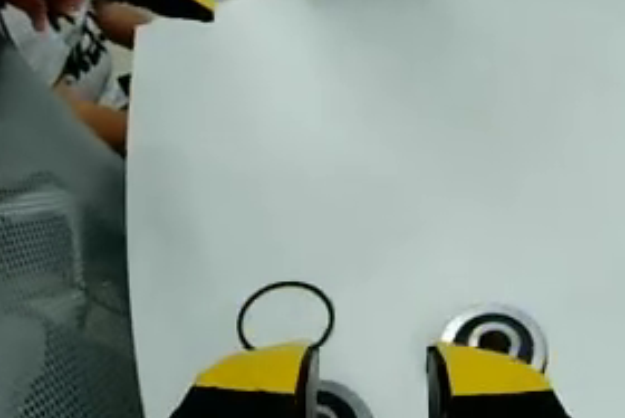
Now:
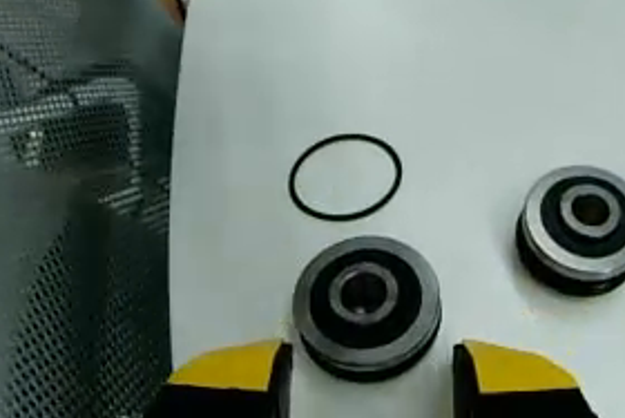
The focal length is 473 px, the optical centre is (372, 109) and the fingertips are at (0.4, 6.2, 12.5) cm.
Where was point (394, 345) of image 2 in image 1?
out of view
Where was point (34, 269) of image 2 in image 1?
out of view
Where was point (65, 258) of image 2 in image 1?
[22, 366]
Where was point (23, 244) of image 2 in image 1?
out of view
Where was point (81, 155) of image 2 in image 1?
[24, 265]
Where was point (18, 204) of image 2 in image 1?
out of view
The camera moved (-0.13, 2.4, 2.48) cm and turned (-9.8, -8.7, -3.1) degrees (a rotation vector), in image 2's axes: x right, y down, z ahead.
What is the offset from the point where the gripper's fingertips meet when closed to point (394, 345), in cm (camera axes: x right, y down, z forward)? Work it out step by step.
In image 1: out of view, so can't triangulate
Depth: about 11.3 cm
Right of the camera: about 0.6 cm
Down from the camera: about 6.2 cm
Offset = (right, down, depth) - fingertips = (0.6, 6.2, 11.3) - (0.4, 6.2, 12.5) = (0.2, 0.0, -1.2) cm
Would closing now pinch that exact spot? yes
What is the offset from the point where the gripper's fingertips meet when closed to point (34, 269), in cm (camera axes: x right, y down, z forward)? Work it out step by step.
In image 1: out of view, so can't triangulate
Depth: about 13.7 cm
Right of the camera: about -12.7 cm
Down from the camera: about 6.0 cm
Offset = (right, down, depth) - fingertips = (-12.7, 6.0, 13.7) - (0.4, 6.2, 12.5) = (-13.1, -0.2, 1.2) cm
Would closing now pinch that exact spot? no
